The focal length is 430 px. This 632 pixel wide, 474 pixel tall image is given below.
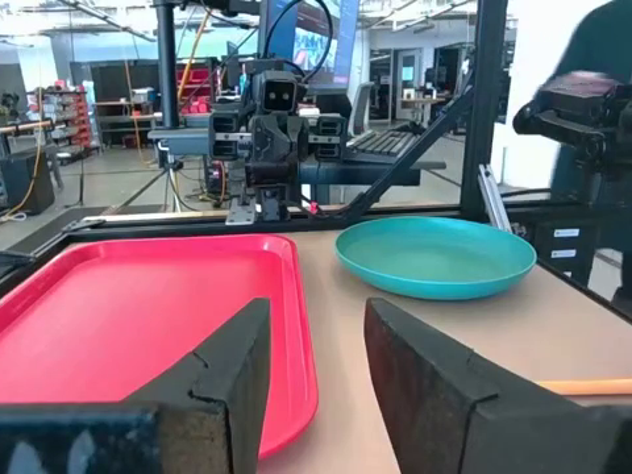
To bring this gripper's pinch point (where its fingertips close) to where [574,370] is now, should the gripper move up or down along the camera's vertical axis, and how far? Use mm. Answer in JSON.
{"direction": "down", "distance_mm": 108}

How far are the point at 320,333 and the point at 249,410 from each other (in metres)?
0.432

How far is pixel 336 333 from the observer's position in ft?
1.628

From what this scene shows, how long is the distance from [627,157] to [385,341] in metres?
0.984

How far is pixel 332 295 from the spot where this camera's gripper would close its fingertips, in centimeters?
47.5

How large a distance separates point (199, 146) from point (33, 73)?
5380mm

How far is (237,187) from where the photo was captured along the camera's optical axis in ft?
2.774

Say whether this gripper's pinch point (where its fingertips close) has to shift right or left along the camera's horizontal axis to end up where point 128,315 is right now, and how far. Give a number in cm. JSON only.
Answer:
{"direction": "left", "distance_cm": 25.5}

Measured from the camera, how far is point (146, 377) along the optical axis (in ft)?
1.425

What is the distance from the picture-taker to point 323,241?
0.772 m

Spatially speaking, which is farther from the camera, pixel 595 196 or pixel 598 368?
pixel 595 196

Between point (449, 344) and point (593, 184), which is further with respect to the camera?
point (593, 184)

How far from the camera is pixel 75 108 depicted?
5.324 metres

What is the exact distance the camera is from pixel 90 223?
0.871m

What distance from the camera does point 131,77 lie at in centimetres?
558.2

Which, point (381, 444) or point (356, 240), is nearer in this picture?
point (381, 444)

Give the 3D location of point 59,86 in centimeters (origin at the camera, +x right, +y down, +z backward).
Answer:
(-329.6, -194.3, -521.2)

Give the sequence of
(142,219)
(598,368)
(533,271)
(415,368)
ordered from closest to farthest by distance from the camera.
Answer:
(415,368)
(598,368)
(533,271)
(142,219)

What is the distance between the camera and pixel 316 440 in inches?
13.63

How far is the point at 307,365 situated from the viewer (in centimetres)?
39.8

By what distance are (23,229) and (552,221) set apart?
4.376 metres

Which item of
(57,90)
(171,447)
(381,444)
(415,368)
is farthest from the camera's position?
(57,90)

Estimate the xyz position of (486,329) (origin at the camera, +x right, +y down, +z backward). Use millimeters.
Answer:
(189, 104, -492)

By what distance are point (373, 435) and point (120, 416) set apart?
357 millimetres

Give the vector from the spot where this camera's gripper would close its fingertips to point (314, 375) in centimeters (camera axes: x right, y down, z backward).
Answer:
(-0.3, 10.7, -28.0)

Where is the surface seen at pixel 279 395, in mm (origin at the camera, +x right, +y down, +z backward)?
(-35, 150, -400)

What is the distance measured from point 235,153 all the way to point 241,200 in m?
0.190
